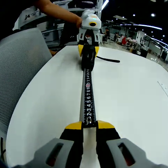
When the blade at (x=88, y=99) and the case at (x=87, y=61) are compared by camera distance, the farther is the case.
The depth at point (x=125, y=126) is 5 inches.
Between point (x=95, y=28) and point (x=44, y=94), the nearer to the camera turns out to be point (x=44, y=94).
